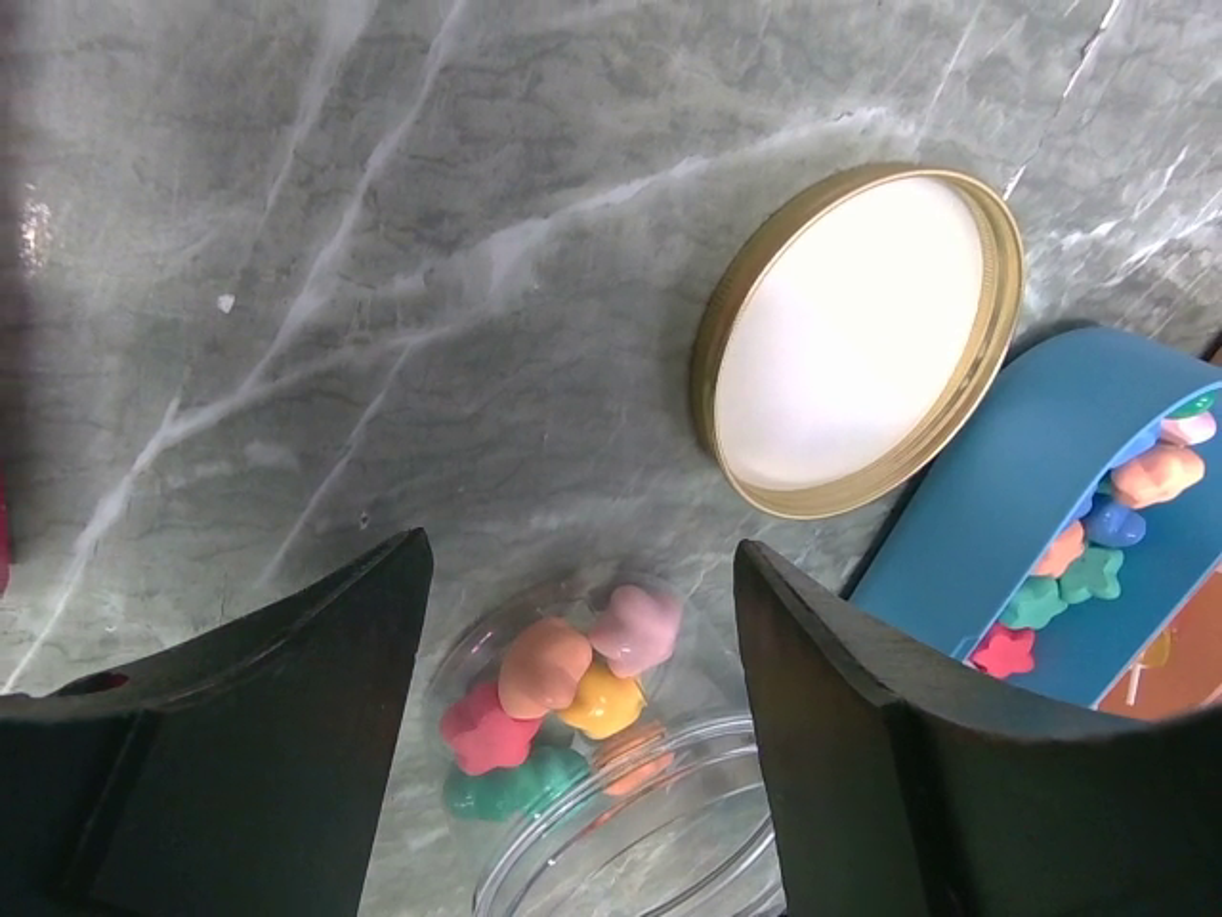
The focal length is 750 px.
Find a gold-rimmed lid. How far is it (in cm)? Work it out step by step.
Position in the image: (854, 335)
Endpoints: (722, 466), (995, 193)
Apparent size = sqrt((995 - 722)^2 + (466 - 193)^2) = 386 px
True size ≈ 8.4 cm
Depth = focal length * true size / apparent size = 750 * 8.4 / 386 = 16.3 cm
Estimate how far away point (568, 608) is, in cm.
18.8
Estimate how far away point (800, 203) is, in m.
0.149
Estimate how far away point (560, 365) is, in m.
0.150
